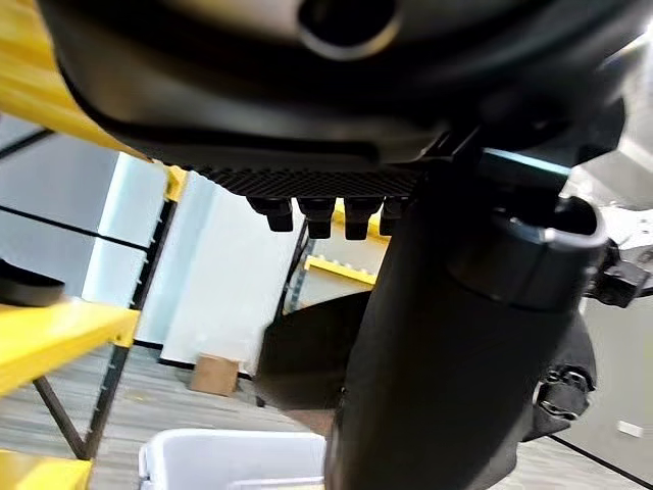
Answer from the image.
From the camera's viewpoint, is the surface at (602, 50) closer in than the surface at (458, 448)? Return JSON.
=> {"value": true}
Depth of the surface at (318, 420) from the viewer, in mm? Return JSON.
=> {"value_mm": 100}
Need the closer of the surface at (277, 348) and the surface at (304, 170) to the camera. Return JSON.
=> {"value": "surface at (304, 170)"}
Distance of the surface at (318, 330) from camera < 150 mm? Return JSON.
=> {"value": true}
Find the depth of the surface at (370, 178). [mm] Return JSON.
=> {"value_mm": 73}
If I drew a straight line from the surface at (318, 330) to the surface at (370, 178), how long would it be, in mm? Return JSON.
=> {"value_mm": 44}
